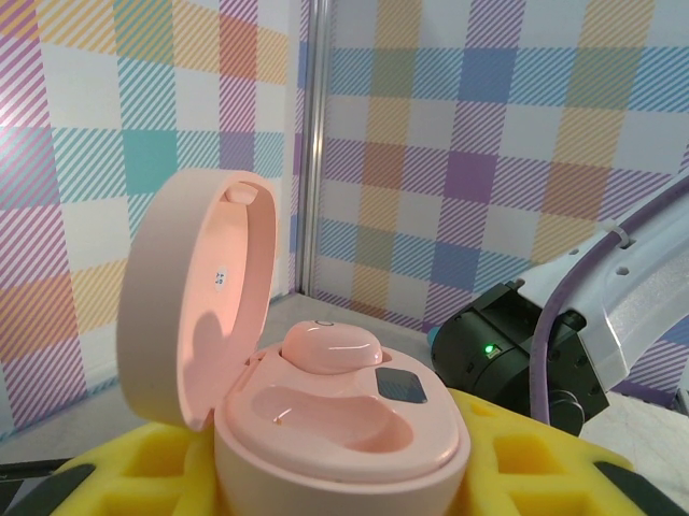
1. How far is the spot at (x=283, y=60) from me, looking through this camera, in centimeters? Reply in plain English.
Seen from the camera, the spot at (x=283, y=60) lies at a depth of 79.5 cm.
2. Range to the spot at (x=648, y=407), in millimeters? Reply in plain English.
Measured from the camera, the spot at (x=648, y=407) is 632 mm away.
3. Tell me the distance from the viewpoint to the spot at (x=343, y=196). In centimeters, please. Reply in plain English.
The distance between the lens and the spot at (x=343, y=196) is 92.3 cm.
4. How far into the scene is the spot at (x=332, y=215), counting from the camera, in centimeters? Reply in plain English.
The z-distance from the camera to the spot at (x=332, y=215) is 94.8 cm.
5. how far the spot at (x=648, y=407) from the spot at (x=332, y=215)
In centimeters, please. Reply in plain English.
The actual distance between the spot at (x=648, y=407) and the spot at (x=332, y=215) is close to 66.1 cm.
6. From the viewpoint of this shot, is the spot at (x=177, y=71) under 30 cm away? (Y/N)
N
